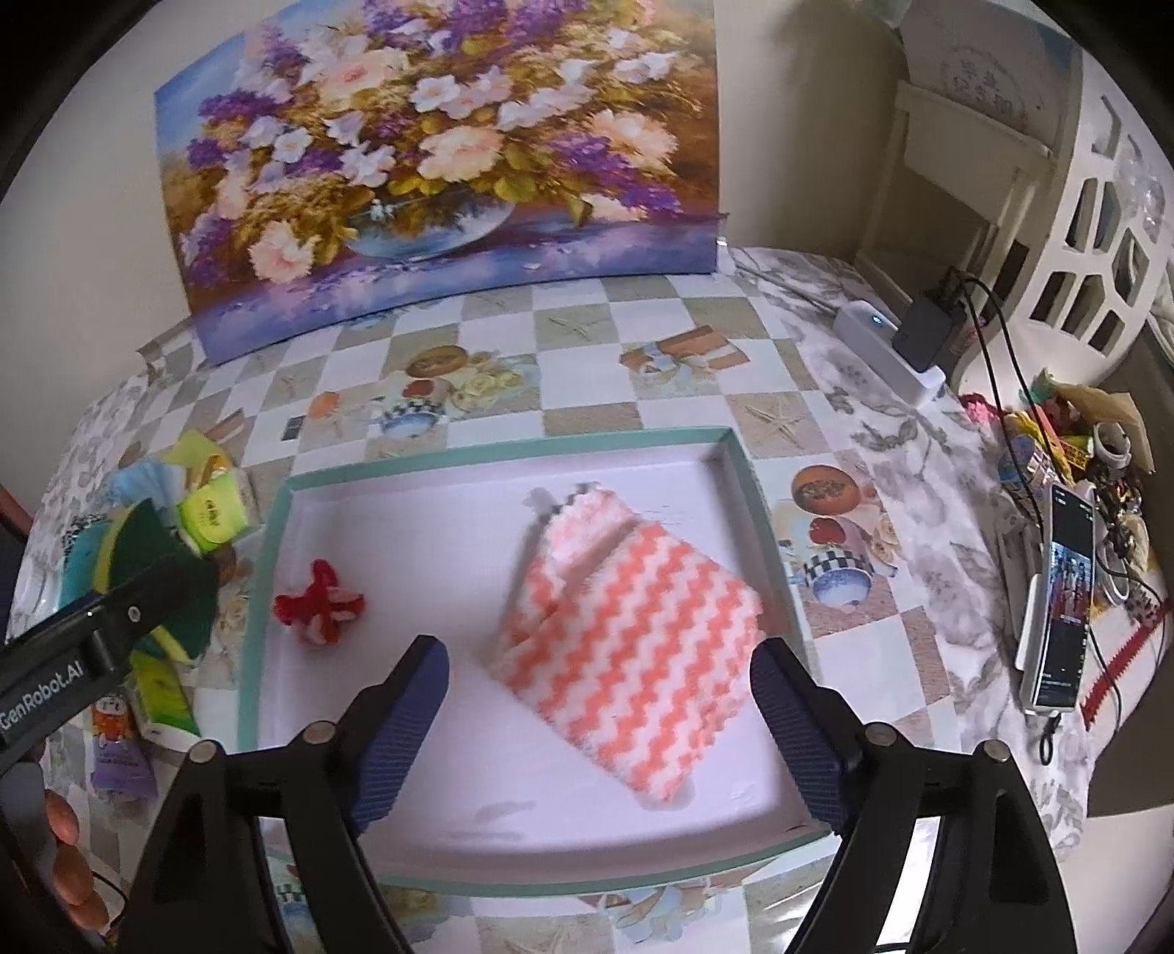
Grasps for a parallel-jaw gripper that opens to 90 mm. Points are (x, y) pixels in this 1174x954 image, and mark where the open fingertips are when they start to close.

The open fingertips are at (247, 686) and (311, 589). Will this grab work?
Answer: No

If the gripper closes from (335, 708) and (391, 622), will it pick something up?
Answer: No

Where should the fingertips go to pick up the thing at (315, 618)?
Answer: [[303, 586], [358, 644]]

